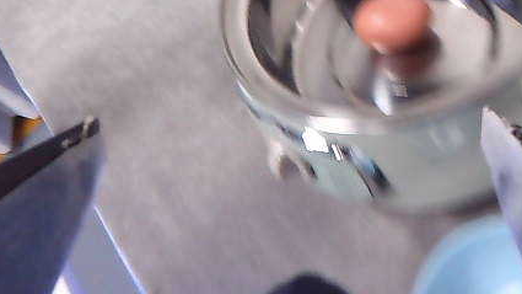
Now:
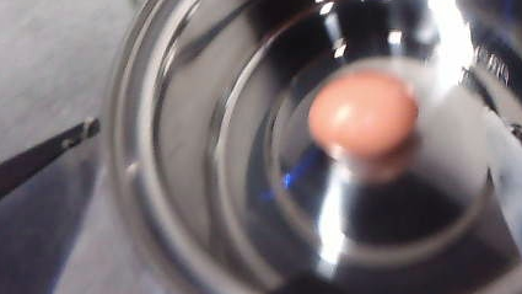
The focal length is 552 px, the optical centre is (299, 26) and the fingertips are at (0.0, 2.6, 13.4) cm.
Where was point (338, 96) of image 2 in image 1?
[375, 7]
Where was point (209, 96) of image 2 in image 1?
[290, 21]
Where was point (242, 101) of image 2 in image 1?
[314, 26]
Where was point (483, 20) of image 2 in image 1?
out of view
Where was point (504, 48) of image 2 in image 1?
out of view
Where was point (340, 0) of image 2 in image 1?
out of view
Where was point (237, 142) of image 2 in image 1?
[311, 52]
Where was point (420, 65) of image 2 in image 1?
out of view
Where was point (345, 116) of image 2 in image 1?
[380, 20]
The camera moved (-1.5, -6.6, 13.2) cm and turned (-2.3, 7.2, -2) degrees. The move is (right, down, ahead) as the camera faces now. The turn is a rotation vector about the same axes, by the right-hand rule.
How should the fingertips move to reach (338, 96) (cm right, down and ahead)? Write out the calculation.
In image 1: (375, 7)
Lens distortion: small
With the camera's turn undone = (375, 7) rotated by (2.3, -7.2, 2) degrees = (306, -14)
Shift in y = -14 − 96 = -110 px
Pixels from centre = -14 − 26 = -40 px
Depth = (focal length × move down − pixels from centre × move ahead) / shift = (552 × (-6.6) − (-40) × 13.2) / (-110) = (-3643.2 − (-528)) / (-110) = -3115.2 / (-110) = 28.3 cm
Right of the camera = (x − centre x) × depth / focal length = (338 − 299) × 28.3 / 552 = 2.0 cm
Down from the camera = (y − centre y) × depth / focal length = (96 − 26) × 28.3 / 552 = 3.6 cm
From the fingertips = (right, down, depth) − fingertips = (2.0, 3.6, 28.3) − (0.0, 2.6, 13.4) = (2.0, 1.0, 14.9) cm
Between the fingers? no
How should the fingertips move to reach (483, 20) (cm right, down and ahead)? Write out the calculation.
In image 1: out of view, so can't triangulate
Depth ≈ 31.1 cm
Right of the camera = (x − centre x) × depth / focal length = (483 − 299) × 31.1 / 552 = 10.4 cm
Down from the camera = (y − centre y) × depth / focal length = (20 − 26) × 31.1 / 552 = -0.3 cm
From the fingertips = (right, down, depth) − fingertips = (10.4, -0.3, 31.1) − (0.0, 2.6, 13.4) = (10.4, -2.9, 17.7) cm
Between the fingers? no
